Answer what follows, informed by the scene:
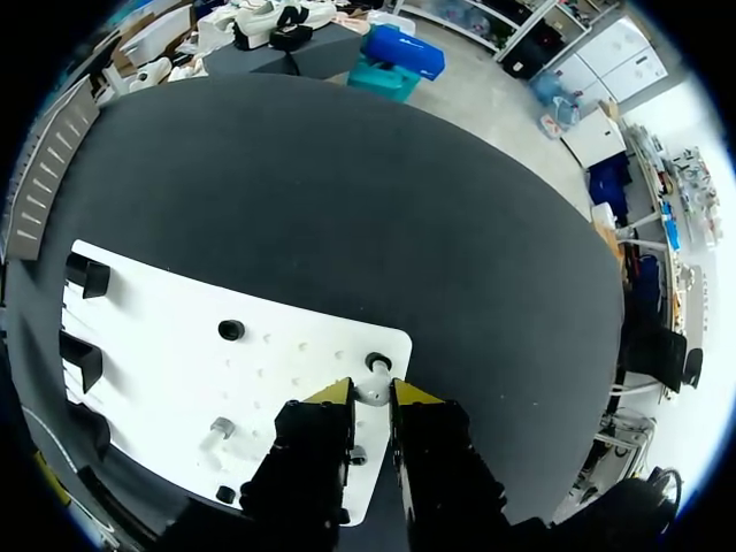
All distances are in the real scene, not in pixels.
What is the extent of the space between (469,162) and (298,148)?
0.442ft

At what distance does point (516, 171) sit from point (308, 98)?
0.199 m

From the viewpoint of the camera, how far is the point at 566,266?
191mm

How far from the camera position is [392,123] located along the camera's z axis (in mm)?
158

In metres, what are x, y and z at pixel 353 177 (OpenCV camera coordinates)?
(-0.013, -0.072, 0.146)

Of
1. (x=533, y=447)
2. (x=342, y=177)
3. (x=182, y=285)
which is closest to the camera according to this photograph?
(x=182, y=285)

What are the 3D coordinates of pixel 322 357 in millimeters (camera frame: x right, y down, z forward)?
(-27, 37, 125)

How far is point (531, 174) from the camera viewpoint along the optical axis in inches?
7.56

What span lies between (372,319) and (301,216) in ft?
0.243

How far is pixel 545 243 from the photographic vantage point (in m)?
0.184

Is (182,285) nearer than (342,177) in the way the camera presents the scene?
Yes

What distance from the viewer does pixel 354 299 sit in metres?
0.140

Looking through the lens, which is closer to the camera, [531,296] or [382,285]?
[382,285]

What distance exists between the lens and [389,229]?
0.148 meters

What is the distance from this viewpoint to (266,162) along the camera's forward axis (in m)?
0.134

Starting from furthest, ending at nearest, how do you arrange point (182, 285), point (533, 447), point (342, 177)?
1. point (533, 447)
2. point (342, 177)
3. point (182, 285)

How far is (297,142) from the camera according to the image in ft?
0.458

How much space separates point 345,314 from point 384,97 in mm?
182

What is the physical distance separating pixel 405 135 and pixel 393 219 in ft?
0.248

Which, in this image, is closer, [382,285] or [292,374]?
[292,374]

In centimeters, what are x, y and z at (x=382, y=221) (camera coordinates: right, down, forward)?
(0.6, -4.2, 14.7)

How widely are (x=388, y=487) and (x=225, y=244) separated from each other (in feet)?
0.648

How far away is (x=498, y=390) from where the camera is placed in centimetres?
15.9
